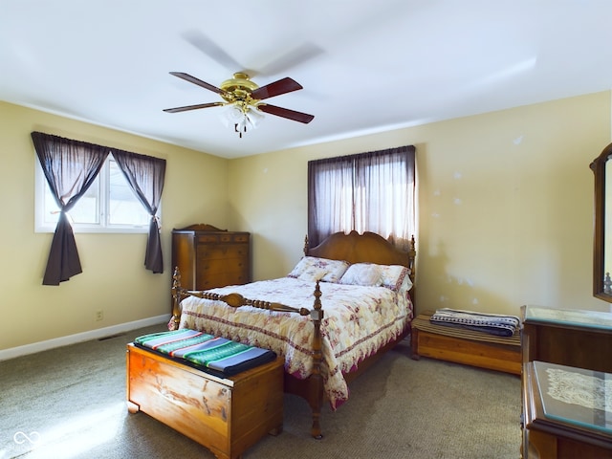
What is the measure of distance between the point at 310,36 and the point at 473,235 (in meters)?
2.58

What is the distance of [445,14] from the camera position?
187 centimetres

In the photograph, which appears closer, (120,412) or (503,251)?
(120,412)

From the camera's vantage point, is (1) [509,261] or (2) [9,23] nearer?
(2) [9,23]

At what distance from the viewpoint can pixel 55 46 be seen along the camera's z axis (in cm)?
220

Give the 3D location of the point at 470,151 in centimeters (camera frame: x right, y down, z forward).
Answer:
(179, -84, 346)

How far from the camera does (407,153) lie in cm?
376

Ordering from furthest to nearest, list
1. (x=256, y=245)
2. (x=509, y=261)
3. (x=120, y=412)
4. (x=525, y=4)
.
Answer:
(x=256, y=245), (x=509, y=261), (x=120, y=412), (x=525, y=4)

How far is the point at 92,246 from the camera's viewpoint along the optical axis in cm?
379

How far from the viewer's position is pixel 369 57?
2342mm

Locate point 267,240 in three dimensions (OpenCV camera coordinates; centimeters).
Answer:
(-62, 17, 507)

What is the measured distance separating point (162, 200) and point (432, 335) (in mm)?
3841

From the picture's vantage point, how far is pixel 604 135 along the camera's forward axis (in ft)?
9.34

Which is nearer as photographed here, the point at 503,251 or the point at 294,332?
the point at 294,332

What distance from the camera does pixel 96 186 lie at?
3.86m

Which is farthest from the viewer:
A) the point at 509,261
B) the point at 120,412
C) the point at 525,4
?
the point at 509,261

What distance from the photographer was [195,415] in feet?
6.03

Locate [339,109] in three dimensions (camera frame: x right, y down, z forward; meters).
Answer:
(0.35, -1.25, 3.33)

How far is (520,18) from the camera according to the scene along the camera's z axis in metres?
1.91

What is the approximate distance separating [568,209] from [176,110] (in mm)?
3595

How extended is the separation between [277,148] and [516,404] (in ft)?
13.5

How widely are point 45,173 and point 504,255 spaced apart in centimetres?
484

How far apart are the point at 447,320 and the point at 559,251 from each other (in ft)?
3.99
